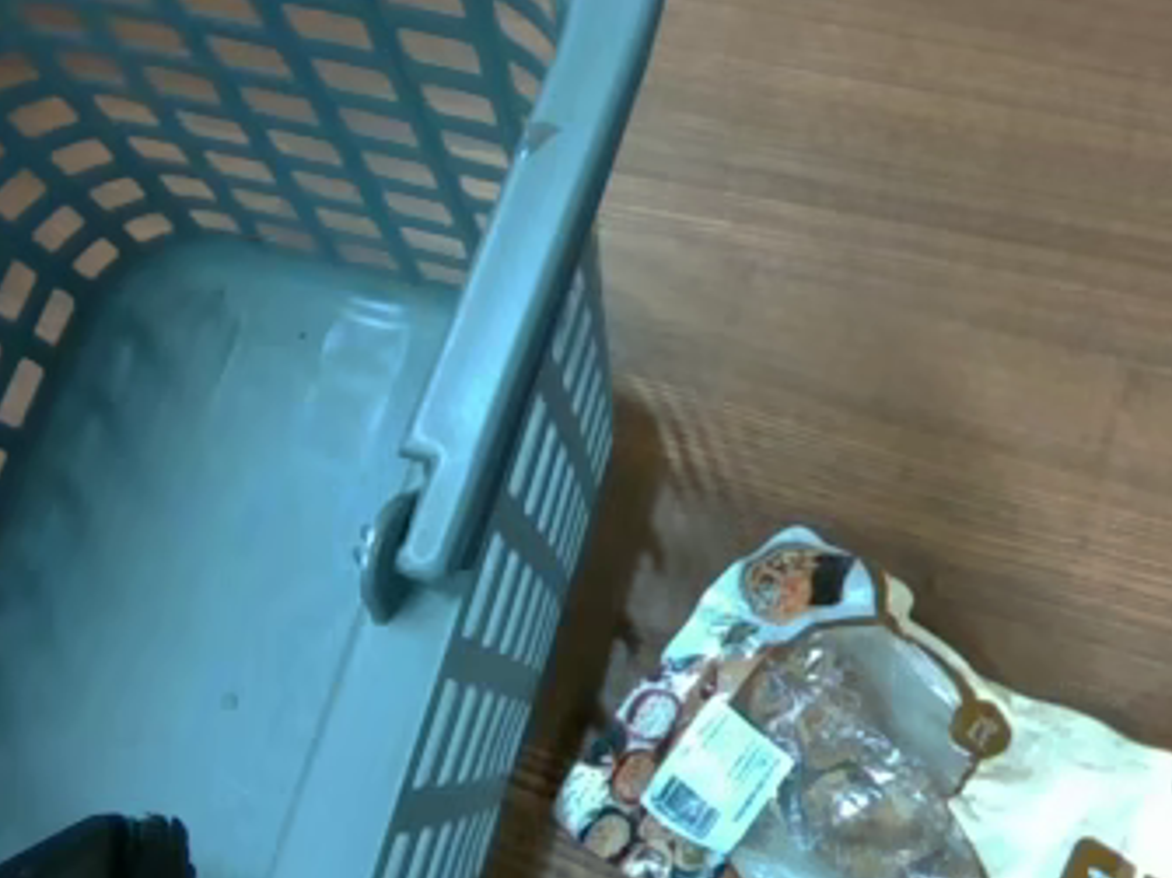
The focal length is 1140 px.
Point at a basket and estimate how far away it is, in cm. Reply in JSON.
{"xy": [113, 127], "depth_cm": 40.9}
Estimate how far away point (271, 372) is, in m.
0.474
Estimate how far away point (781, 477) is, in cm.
47.3
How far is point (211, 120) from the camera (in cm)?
38.8
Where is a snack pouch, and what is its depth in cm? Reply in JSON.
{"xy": [977, 869], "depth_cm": 40.2}
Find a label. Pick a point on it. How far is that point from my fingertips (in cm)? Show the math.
Where the fingertips would meet: at (714, 876), depth: about 9.5 cm
Label: at (718, 774), depth: about 41.8 cm
Ahead = object depth - fingertip depth = 41.8 - 9.5 = 32.3 cm
Right of the fingertips: about -0.2 cm
Down from the fingertips: about 7.7 cm
Total distance = sqrt(ahead^2 + right^2 + down^2) = sqrt(32.3^2 + (-0.2)^2 + 7.7^2) = 33.2 cm
